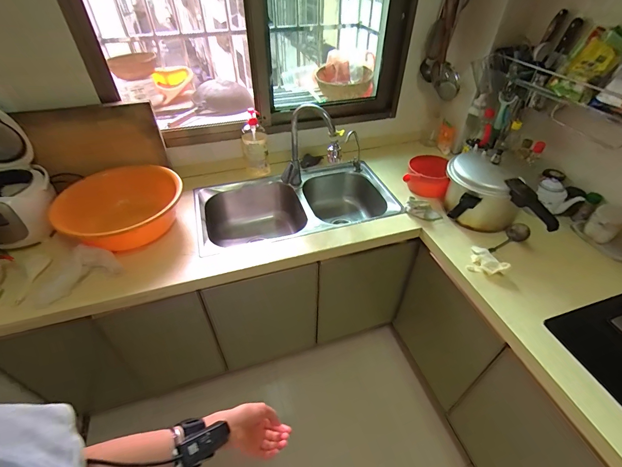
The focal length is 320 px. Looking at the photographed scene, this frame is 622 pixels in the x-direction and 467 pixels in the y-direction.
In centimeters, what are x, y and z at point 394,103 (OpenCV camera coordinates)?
(36.9, -57.5, 140.8)

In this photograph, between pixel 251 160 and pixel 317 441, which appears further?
pixel 317 441

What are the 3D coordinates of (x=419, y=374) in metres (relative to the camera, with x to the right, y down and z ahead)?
(0.563, 0.729, 1.649)

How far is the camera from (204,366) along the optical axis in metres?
1.44

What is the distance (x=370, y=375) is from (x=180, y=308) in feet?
3.56

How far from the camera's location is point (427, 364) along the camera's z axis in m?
1.62

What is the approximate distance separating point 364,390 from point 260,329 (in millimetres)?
768

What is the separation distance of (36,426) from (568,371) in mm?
1031

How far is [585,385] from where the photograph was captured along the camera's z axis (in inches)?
29.83

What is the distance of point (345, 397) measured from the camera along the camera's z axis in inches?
69.17

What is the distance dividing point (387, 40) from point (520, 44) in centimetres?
47.7

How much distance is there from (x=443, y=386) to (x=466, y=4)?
5.322 ft

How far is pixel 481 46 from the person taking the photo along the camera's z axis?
1.25m

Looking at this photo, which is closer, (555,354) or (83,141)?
(555,354)

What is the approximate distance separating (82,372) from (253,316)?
2.353 ft

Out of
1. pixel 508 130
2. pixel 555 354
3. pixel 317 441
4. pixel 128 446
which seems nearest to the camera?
pixel 128 446

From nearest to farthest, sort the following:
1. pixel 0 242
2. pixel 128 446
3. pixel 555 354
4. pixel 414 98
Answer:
pixel 128 446
pixel 555 354
pixel 0 242
pixel 414 98

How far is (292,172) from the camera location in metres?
1.19

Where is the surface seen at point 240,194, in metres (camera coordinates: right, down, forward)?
(-0.288, -0.159, 1.296)

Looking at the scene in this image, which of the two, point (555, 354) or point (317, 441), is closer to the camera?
point (555, 354)

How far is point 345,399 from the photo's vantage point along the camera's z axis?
5.763 ft

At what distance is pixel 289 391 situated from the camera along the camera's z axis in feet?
5.95

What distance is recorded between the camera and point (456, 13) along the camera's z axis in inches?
46.47
